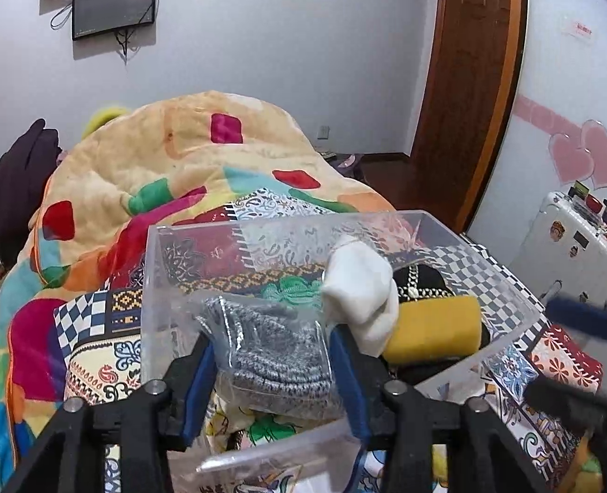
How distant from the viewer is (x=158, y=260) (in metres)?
0.17

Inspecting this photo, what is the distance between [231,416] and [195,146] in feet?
2.03

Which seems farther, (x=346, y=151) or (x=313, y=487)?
(x=346, y=151)

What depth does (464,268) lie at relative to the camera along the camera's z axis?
0.759 feet

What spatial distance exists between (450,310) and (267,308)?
0.11 metres

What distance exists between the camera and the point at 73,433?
43 mm

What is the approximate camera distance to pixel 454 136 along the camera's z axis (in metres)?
1.76

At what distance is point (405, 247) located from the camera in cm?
29.2

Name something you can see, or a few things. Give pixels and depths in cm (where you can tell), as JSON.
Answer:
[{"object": "heaped colourful blanket", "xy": [192, 169], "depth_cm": 51.5}, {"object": "clear plastic box", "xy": [506, 281]}, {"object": "clear bag", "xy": [272, 356]}, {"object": "yellow sponge", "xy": [435, 330], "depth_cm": 14.8}, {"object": "white suitcase", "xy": [576, 248]}, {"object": "white soft roll", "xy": [363, 293], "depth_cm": 11.9}]

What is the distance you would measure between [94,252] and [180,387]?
44.5 centimetres

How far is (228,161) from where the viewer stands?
564mm

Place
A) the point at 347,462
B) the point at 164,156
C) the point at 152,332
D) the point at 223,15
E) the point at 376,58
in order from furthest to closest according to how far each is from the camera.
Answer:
the point at 376,58 > the point at 223,15 > the point at 164,156 > the point at 347,462 > the point at 152,332

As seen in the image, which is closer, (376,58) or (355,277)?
(355,277)

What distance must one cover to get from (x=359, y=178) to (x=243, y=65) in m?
0.92

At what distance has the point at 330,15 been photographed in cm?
127.9

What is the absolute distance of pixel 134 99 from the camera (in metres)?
1.10

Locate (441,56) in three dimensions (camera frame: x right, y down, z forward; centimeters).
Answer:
(104.3, -138.8, 159.1)

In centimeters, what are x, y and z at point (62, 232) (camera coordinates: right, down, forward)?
(-47.2, -3.4, 42.0)
